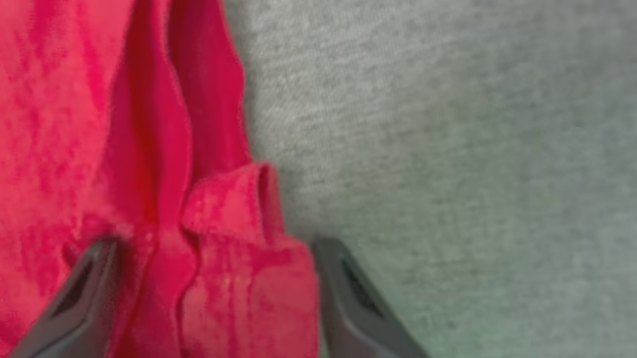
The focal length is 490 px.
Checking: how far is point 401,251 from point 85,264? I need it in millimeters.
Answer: 62 millimetres
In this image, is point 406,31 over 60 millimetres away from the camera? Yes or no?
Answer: yes
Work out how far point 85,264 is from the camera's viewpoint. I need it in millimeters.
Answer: It's about 86 millimetres away.
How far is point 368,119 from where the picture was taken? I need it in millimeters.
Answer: 98 millimetres, roughly.
